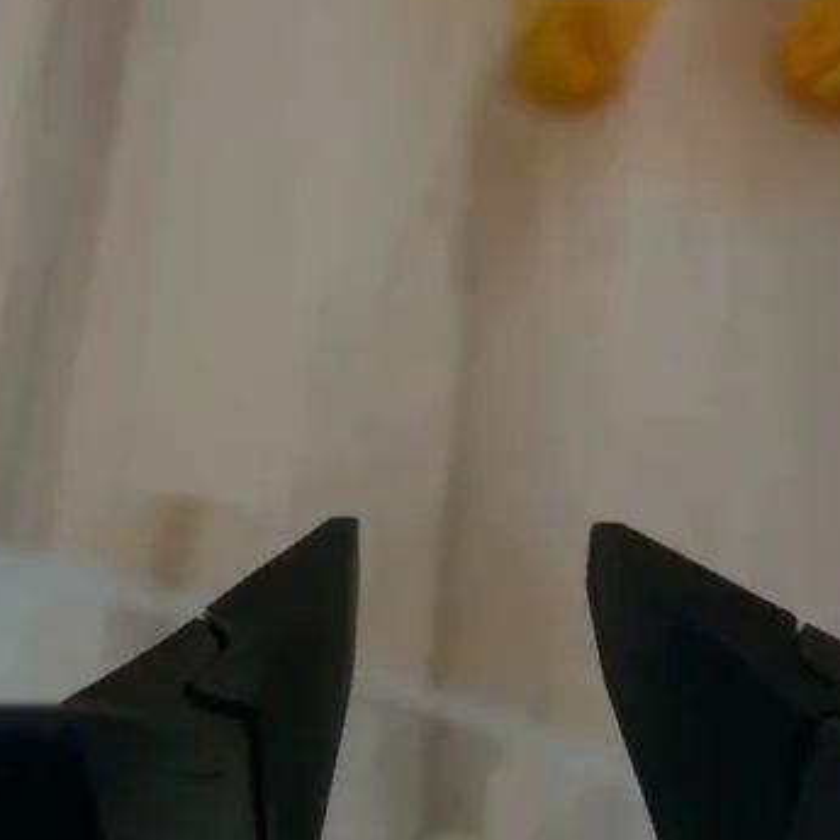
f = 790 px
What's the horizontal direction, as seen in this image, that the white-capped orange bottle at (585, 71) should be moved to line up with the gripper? Left
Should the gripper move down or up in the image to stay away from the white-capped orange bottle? Down
